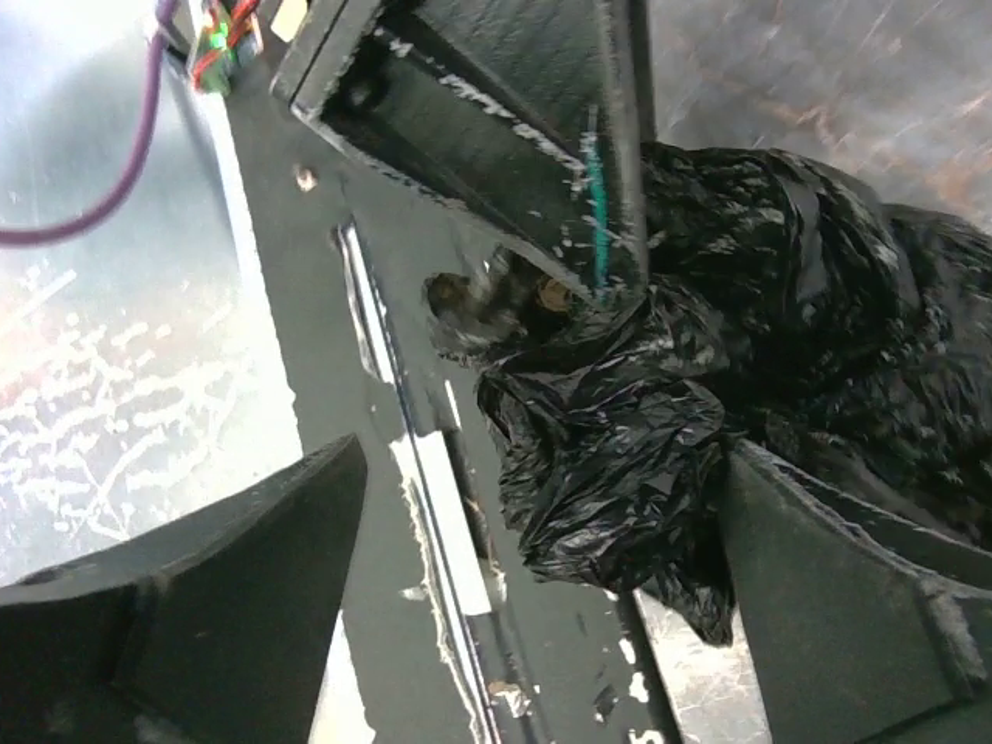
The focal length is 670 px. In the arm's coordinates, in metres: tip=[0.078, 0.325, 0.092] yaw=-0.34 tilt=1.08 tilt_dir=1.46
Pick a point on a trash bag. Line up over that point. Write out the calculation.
Trash bag: pixel (819, 337)
Going straight down, the gripper lands at: (536, 449)
Offset right in the picture ≈ 0.060 m
Offset up in the picture ≈ 0.026 m
Picture right, in the arm's axes = (cos(yaw), sin(yaw)) = (cos(-0.34), sin(-0.34)) = (0.943, -0.333)
Picture up, in the arm's axes = (-sin(yaw), cos(yaw)) = (0.333, 0.943)
Move = offset right × picture right + offset up × picture up = 0.060 × (0.943, -0.333) + 0.026 × (0.333, 0.943) = (0.065, 0.005) m
Target = tip + move = (0.078, 0.325) + (0.065, 0.005) = (0.143, 0.330) m
Length of the move = √(0.065² + 0.005²) = 0.065 m
Lined up before the move (within 0.02 m)? 0.065 ≥ 0.02, so no
